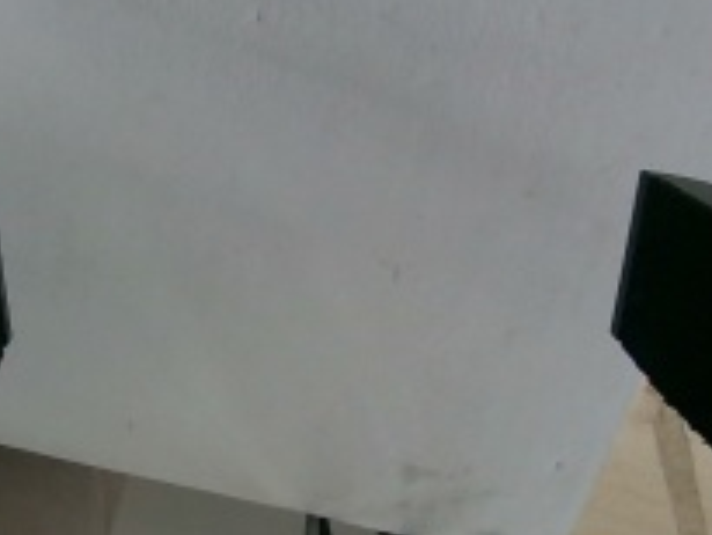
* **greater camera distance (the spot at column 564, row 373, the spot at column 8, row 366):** The spot at column 564, row 373.
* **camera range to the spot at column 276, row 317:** 264 millimeters.
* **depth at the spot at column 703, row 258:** 99 millimeters.
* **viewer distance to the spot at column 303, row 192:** 253 millimeters.
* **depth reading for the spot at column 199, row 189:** 246 millimeters.
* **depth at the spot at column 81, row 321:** 251 millimeters.
